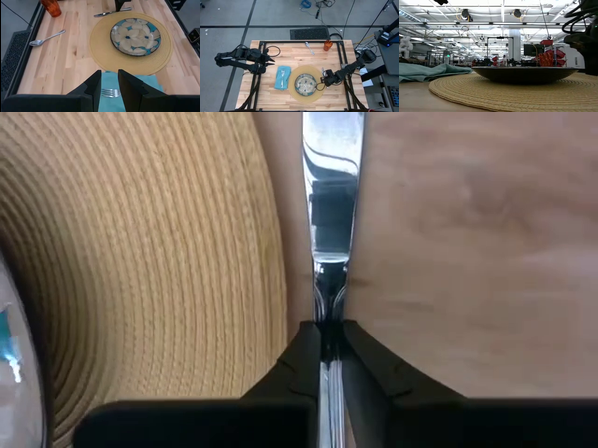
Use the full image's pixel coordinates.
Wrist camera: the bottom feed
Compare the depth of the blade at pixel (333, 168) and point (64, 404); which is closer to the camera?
Pretty sure it's the blade at pixel (333, 168).

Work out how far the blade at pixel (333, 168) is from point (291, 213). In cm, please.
Roughly 1.8 centimeters in a straight line.

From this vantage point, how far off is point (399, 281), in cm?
9.1 centimeters, roughly.

